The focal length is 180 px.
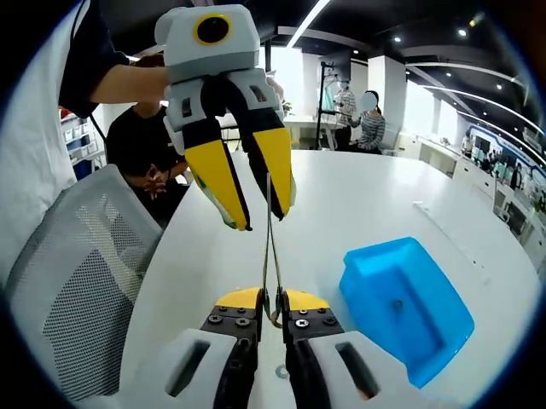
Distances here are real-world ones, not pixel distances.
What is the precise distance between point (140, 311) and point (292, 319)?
20.1 cm

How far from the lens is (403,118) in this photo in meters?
3.062

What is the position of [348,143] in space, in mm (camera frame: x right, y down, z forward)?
(966, -849, 2103)

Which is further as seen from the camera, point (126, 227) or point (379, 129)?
point (379, 129)

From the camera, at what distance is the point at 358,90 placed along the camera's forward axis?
3.307m

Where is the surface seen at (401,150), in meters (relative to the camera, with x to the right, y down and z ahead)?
(2.415, -1.110, 2.678)

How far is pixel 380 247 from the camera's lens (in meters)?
0.185

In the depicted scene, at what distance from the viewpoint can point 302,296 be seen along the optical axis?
0.097 metres

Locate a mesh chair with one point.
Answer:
[81,290]

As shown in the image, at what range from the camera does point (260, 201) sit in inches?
14.54

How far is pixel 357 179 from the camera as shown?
0.482 metres

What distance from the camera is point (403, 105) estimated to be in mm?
2875

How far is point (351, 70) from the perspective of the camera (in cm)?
307.2

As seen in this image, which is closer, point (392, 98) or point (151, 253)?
point (151, 253)

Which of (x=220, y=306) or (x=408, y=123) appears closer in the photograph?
(x=220, y=306)

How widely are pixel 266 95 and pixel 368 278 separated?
231 mm

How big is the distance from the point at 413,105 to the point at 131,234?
538.7 cm

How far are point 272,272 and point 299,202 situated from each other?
0.603 ft
